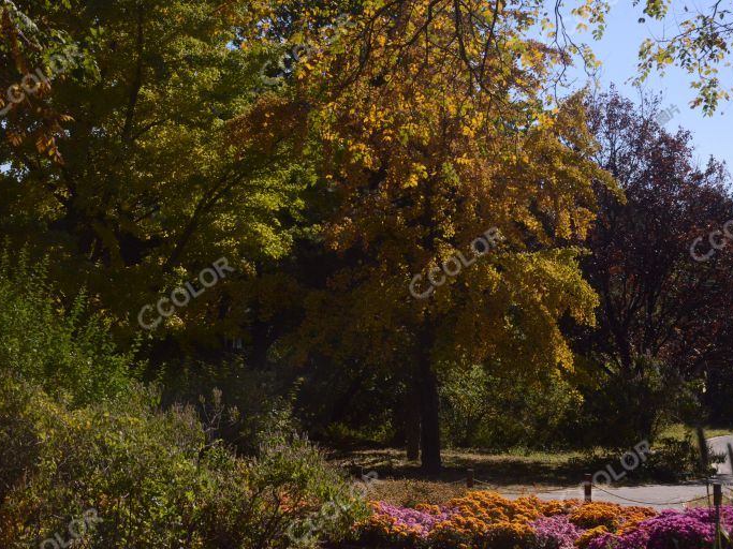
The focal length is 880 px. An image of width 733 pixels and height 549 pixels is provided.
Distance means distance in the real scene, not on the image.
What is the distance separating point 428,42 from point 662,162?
20.7m

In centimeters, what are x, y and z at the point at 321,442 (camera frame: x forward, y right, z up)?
(2565, -131, -489)

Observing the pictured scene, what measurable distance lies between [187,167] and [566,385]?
1171 centimetres

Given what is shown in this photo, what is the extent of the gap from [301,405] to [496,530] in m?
12.6

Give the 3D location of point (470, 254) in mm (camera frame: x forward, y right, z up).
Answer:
(17959, 2117, 404)

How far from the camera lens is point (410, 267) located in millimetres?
18674

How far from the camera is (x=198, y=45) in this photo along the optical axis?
60.7ft

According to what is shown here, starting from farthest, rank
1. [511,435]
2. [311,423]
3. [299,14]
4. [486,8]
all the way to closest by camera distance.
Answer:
[511,435] → [311,423] → [299,14] → [486,8]

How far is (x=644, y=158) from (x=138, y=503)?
85.6 ft

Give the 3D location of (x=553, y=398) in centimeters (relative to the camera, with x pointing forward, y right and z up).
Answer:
(2606, 550, -365)

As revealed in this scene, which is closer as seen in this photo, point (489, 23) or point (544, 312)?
point (489, 23)

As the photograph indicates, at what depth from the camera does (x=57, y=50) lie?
33.0ft

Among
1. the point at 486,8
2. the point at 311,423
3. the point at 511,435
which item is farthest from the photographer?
the point at 511,435

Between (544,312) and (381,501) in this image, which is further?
(544,312)

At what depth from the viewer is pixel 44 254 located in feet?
53.9

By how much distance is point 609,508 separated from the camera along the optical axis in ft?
35.8

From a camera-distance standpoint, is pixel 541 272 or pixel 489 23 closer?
pixel 489 23

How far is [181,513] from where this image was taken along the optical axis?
22.7 feet

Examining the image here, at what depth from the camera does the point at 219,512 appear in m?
7.37

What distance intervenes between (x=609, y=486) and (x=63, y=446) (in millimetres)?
15222

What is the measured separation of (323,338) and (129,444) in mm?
12037

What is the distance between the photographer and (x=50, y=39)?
986cm

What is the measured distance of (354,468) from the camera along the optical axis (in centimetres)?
1978
